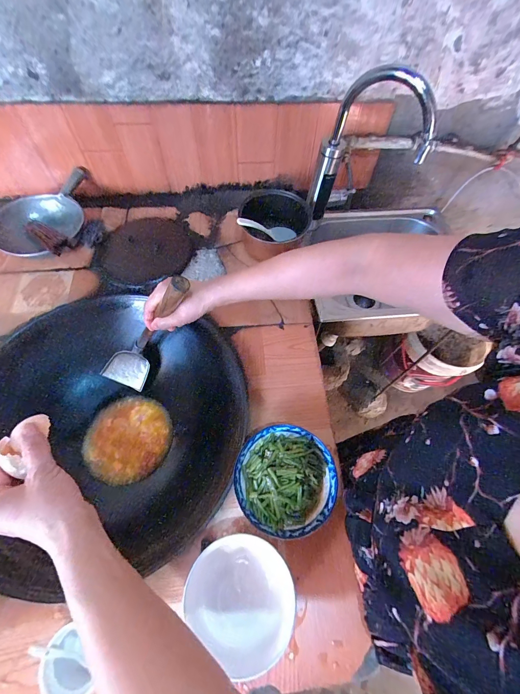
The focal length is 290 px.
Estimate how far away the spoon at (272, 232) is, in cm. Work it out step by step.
Edge pixels: (237, 223), (296, 237)
Real size across the line of sight ≈ 15.5 cm
Size in pixels = √((296 − 237)² + (237 − 223)²) = 61 px
Depth = focal length × real size / size in pixels = 290 × 15.5 / 61 = 73.7 cm
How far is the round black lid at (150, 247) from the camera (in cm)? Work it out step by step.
Edge pixels: (95, 264), (194, 242)
Real size across the line of sight ≈ 26.3 cm
Size in pixels = √((194 − 95)² + (264 − 242)²) = 101 px
Depth = focal length × real size / size in pixels = 290 × 26.3 / 101 = 75.5 cm
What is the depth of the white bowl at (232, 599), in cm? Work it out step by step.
Edge pixels: (239, 533), (239, 682)
Real size across the line of sight ≈ 22.5 cm
Size in pixels = 682 − 533 = 149 px
Depth = focal length × real size / size in pixels = 290 × 22.5 / 149 = 43.8 cm
